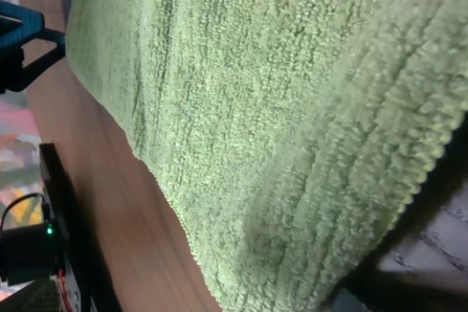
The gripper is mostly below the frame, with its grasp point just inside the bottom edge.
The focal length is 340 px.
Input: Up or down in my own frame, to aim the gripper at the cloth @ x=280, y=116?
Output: up
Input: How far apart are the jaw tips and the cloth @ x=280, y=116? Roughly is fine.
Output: 0.06m
